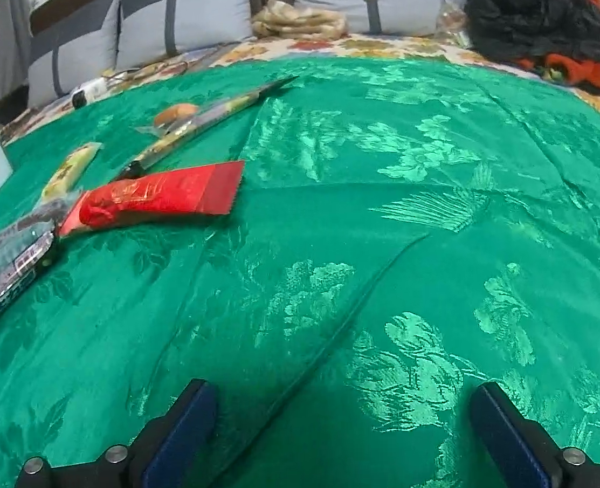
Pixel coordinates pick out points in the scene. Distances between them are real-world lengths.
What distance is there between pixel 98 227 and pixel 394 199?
7.35 inches

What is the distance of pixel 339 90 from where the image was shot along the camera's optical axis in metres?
0.322

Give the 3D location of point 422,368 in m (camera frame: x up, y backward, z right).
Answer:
(-0.046, -0.112, 0.045)

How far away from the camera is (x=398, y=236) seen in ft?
0.526

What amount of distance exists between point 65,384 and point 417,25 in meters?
1.286

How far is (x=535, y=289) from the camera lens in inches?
5.08

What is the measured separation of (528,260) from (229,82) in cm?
38.8

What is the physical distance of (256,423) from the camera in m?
0.104

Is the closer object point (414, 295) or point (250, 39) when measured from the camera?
point (414, 295)

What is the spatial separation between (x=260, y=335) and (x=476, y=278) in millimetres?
100

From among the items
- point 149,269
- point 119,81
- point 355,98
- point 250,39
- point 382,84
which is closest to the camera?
point 149,269

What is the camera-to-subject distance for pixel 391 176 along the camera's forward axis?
0.199 meters

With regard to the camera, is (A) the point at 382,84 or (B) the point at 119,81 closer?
(A) the point at 382,84

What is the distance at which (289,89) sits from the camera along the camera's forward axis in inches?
13.24

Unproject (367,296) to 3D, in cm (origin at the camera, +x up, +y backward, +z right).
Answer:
(-2.2, -13.7, 2.9)

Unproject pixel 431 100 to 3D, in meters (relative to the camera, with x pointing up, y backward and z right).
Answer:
(0.152, -0.299, 0.128)

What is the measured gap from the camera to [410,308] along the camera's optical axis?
0.130 m

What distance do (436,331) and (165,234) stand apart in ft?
0.499

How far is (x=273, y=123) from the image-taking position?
10.59 inches

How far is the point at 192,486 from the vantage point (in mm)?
89

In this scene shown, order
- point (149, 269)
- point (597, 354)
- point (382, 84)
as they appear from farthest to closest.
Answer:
1. point (382, 84)
2. point (149, 269)
3. point (597, 354)

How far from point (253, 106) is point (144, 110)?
0.558 feet

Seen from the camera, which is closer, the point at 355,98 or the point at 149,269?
the point at 149,269
